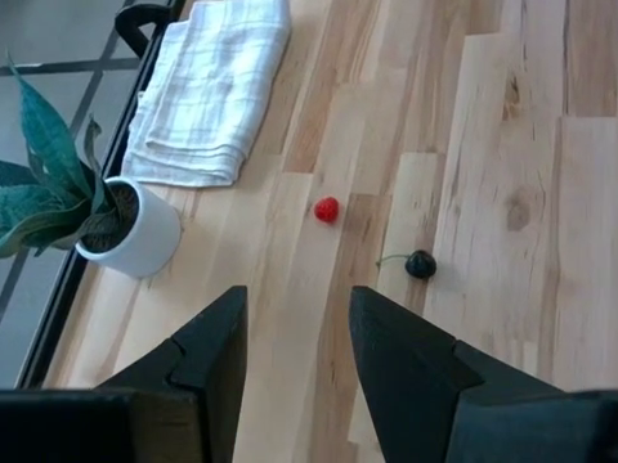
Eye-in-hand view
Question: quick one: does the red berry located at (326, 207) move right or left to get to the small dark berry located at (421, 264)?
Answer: Right.

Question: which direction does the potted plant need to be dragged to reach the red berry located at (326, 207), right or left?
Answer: Right.

